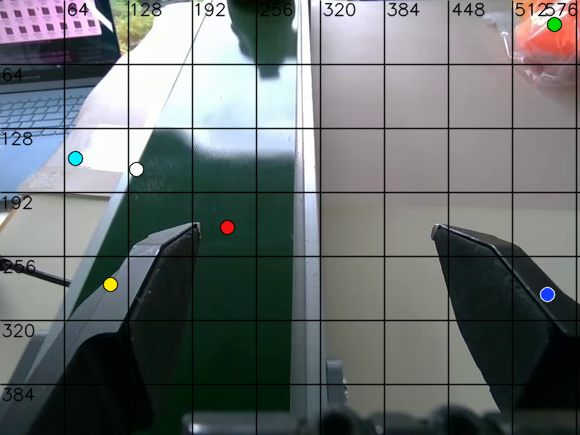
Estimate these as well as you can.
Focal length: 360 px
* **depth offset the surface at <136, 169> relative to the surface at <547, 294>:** 114 millimeters
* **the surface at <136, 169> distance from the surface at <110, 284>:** 125 millimeters
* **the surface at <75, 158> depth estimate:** 273 millimeters
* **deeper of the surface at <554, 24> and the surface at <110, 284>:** The surface at <554, 24>
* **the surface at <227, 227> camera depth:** 152 millimeters
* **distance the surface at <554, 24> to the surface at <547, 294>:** 358 millimeters
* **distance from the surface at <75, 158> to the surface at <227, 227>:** 190 millimeters
